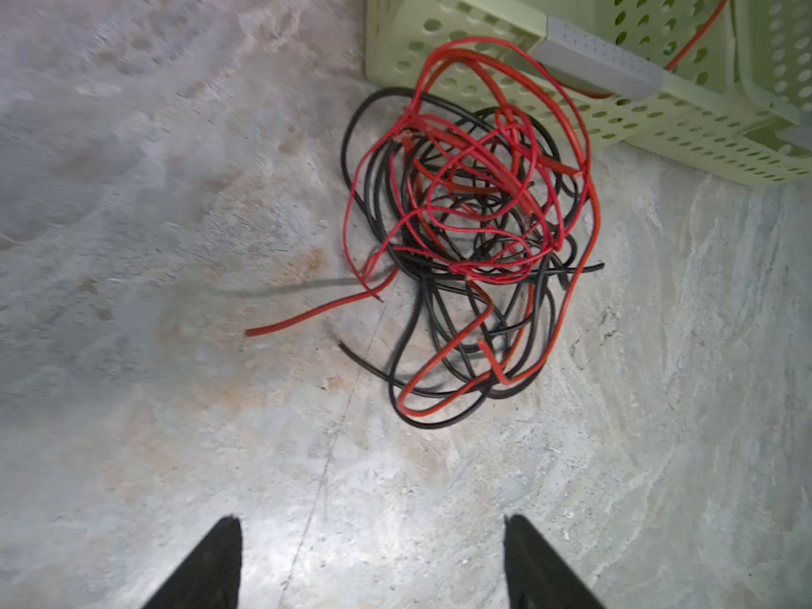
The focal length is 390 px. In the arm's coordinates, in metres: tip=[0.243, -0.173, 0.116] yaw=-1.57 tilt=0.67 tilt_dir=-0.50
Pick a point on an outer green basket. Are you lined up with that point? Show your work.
Outer green basket: pixel (784, 121)
Where the gripper would land if lowered vertically: (287, 446)
Offset right in the image ≈ 0.300 m
Offset up in the image ≈ 0.182 m
Image right, in the arm's axes = (cos(yaw), sin(yaw)) = (cos(-1.57), sin(-1.57)) = (0.001, -1.000)
Image up, in the arm's axes = (-sin(yaw), cos(yaw)) = (1.000, 0.001)
Move = offset right × image right + offset up × image up = 0.300 × (0.001, -1.000) + 0.182 × (1.000, 0.001) = (0.182, -0.300) m
Target = tip + move = (0.243, -0.173) + (0.182, -0.300) = (0.425, -0.473) m
Length of the move = √(0.182² + (-0.300)²) = 0.351 m
Lined up (within 0.02 m)? 0.351 ≥ 0.02, so no
